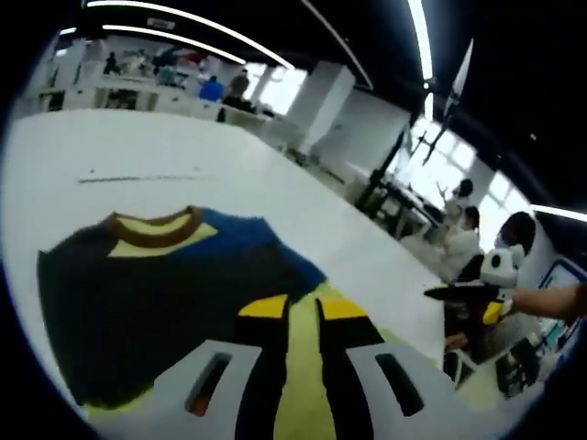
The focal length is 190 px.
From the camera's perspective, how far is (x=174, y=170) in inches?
12.36

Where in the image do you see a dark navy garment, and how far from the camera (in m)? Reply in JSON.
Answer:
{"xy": [156, 293], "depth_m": 0.130}

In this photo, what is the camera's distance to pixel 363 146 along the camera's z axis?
163.41 inches

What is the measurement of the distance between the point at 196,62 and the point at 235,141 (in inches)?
209.31

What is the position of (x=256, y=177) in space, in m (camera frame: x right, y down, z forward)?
(-0.114, -0.096, 0.480)

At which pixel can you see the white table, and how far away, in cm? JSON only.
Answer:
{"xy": [184, 156], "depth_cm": 38.4}

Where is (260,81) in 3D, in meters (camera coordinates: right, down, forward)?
(-1.213, -3.934, 4.652)

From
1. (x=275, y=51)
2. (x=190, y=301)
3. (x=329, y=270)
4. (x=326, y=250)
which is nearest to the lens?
(x=190, y=301)

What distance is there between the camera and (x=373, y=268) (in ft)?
1.211

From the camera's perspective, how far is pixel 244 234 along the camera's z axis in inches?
10.45

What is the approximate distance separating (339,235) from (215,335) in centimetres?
33.6

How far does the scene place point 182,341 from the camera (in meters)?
0.110

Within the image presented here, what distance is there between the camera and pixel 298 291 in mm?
221

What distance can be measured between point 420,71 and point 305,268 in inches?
152.88

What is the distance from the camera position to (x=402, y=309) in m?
0.287

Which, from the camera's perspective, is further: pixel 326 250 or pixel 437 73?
pixel 437 73

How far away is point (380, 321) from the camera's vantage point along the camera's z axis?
24.1 cm

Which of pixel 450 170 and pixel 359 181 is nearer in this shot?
pixel 359 181

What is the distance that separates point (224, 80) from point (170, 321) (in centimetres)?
609.1
